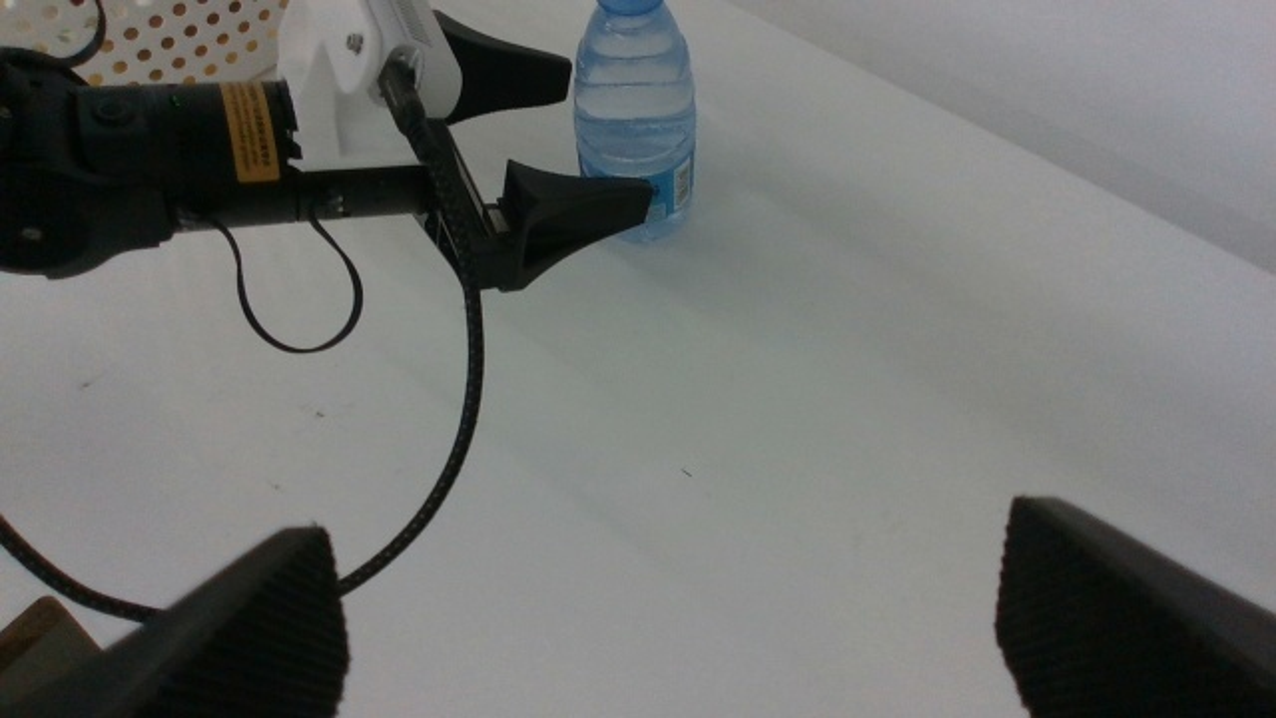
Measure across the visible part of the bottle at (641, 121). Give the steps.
True size ~ 6.5 cm
Endpoints: (575, 121), (694, 121)
Size in pixels = 694 - 575 = 119 px
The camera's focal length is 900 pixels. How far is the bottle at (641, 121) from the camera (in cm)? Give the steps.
Depth = focal length * true size / size in pixels = 900 * 6.5 / 119 = 49.2 cm
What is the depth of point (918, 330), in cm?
51.0
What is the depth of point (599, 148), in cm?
47.9
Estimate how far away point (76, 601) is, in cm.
42.2
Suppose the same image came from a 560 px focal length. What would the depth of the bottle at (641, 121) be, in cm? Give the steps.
Depth = focal length * true size / size in pixels = 560 * 6.5 / 119 = 30.6 cm
